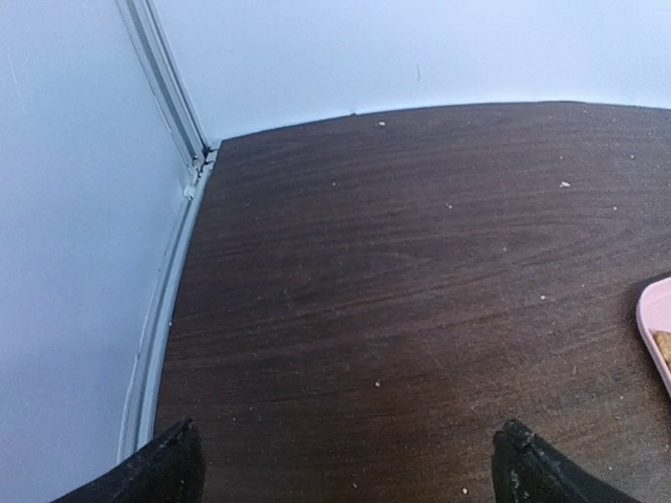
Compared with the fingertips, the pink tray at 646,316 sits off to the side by 8.5 in right.
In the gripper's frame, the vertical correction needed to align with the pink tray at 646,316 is 1.1 in down.
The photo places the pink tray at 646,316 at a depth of 7.4 in.
